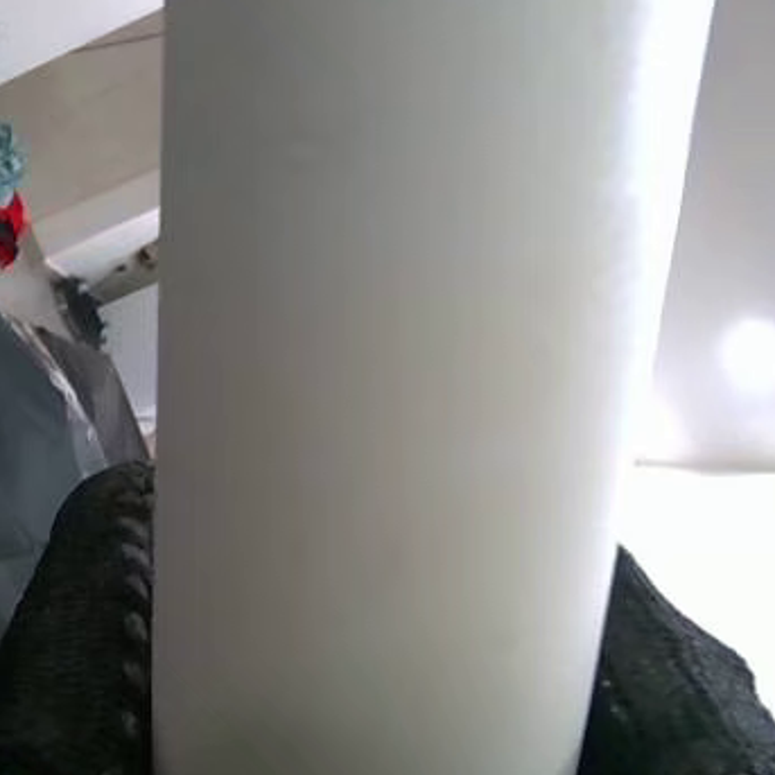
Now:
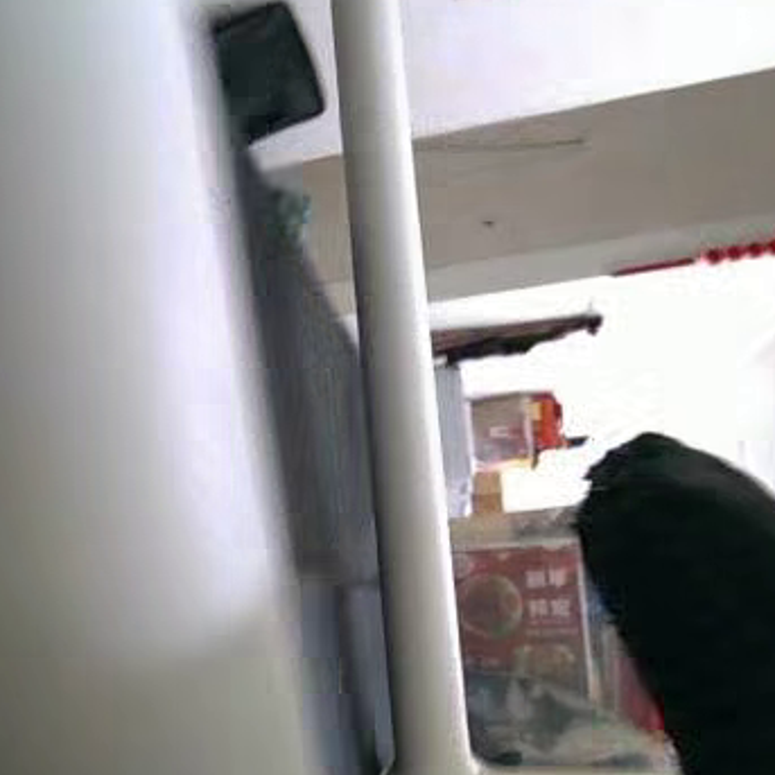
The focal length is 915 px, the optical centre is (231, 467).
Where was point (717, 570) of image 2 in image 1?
on the gripper
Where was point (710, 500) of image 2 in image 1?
on the gripper
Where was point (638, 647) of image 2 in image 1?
on the gripper
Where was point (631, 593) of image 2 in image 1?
on the gripper
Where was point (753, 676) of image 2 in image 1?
on the gripper
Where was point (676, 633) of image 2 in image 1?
on the gripper
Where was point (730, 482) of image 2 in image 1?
on the gripper
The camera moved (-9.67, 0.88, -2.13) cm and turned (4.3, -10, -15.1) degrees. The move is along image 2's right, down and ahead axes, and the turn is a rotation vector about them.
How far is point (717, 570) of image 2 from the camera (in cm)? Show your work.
Match in image 1: it moves with the camera, so can't triangulate
Depth ≈ 7.4 cm
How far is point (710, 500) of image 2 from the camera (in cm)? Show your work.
Match in image 1: it moves with the camera, so can't triangulate
Depth ≈ 7.8 cm
